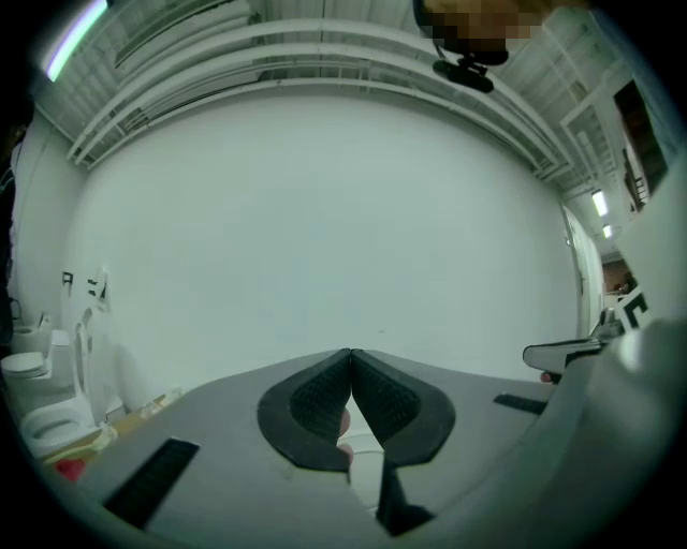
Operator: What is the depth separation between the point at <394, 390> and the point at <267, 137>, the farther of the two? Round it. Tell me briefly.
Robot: Around 60 cm, I think.
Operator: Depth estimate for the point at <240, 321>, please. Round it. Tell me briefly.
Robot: I'd estimate 51 cm.
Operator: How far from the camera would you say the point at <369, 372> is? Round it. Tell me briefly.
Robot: 9 cm, roughly.
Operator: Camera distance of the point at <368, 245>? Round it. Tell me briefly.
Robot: The camera is 61 cm from the point at <368, 245>.
